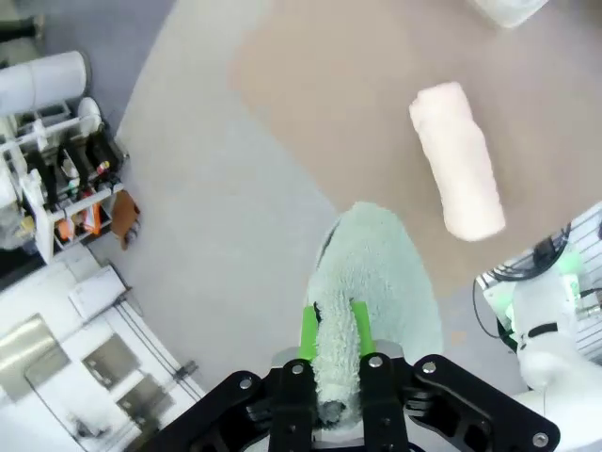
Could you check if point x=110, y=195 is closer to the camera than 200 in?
Yes
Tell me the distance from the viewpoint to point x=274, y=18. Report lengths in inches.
20 in
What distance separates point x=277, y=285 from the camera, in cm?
211 cm
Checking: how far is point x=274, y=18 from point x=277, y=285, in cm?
176 cm
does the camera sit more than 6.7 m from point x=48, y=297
No
